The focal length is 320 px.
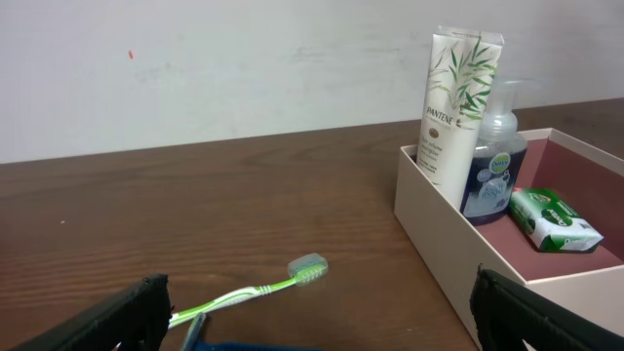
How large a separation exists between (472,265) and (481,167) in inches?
4.85

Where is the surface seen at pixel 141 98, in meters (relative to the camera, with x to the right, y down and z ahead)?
(-0.298, -0.134, 0.544)

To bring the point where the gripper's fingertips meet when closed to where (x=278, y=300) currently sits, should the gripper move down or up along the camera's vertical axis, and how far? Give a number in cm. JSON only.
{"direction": "down", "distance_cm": 8.2}

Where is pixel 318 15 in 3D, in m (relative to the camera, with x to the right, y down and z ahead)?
(0.007, -0.264, 0.516)

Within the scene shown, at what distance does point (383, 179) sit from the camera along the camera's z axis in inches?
18.14

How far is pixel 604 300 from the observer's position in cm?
20.8

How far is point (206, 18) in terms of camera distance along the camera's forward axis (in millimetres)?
494

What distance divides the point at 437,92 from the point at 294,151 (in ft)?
1.018

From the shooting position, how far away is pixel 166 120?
569mm

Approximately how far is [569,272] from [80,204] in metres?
0.595

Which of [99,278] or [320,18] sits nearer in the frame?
[99,278]

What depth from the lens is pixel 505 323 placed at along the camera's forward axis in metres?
0.070

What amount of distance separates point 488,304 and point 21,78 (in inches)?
27.06

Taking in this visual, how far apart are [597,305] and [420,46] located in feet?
1.580

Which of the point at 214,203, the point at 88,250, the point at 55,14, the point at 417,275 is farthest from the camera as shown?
the point at 55,14

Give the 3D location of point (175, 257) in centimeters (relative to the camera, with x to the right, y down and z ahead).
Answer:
(-15.3, 9.0, 34.6)

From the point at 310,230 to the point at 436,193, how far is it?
6.22 inches

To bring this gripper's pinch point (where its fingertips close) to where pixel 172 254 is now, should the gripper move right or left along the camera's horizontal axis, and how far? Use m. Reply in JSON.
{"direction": "left", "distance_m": 0.157}

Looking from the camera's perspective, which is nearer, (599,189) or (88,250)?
(599,189)

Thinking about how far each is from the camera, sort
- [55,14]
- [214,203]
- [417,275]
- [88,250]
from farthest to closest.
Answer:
[55,14], [214,203], [88,250], [417,275]

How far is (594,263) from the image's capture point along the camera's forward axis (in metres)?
0.305

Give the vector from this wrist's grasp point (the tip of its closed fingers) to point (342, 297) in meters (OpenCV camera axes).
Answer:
(0.027, 0.079, 0.197)

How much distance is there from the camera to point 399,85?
23.65 inches

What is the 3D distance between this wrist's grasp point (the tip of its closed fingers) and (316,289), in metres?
0.220

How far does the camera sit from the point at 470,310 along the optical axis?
3.26 inches

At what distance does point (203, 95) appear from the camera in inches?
21.86

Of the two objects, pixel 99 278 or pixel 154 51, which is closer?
pixel 99 278
